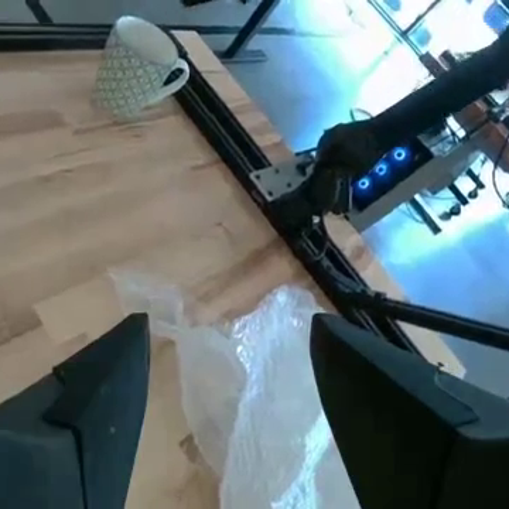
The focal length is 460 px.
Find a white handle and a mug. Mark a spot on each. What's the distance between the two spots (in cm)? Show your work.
White handle: pixel (181, 64), depth ≈ 58.4 cm
Mug: pixel (140, 62), depth ≈ 54.3 cm
Difference in the image plane ≈ 5.0 cm
Depth difference = 58.4 - 54.3 = 4.1 cm
Distance = sqrt(difference in the image plane^2 + depth difference^2) = sqrt(5.0^2 + 4.1^2) = 6.5 cm
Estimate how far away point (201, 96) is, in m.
0.738
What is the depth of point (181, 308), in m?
0.503
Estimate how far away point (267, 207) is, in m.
0.664
